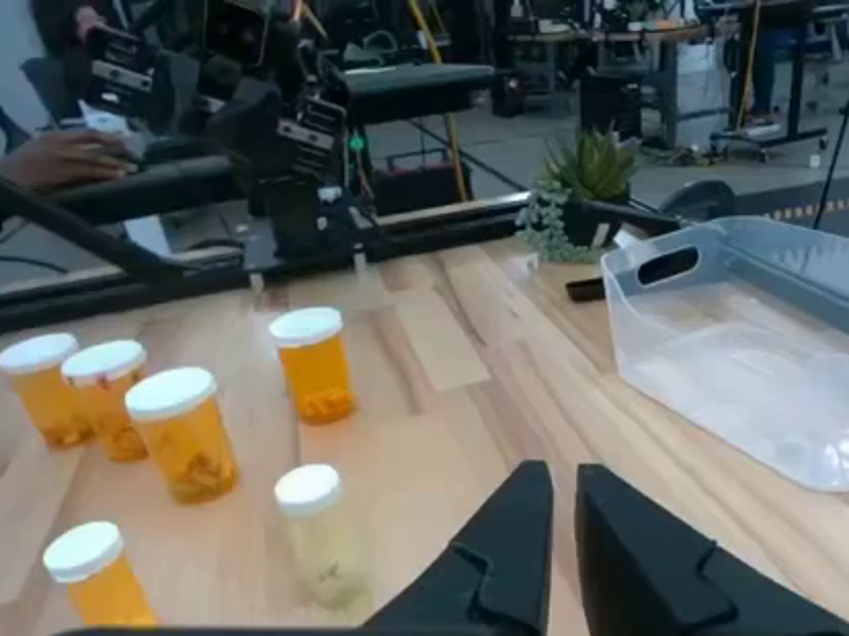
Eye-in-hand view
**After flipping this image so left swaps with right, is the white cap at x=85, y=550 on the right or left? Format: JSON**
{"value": "right"}

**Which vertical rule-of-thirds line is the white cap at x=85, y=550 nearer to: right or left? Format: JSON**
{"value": "left"}

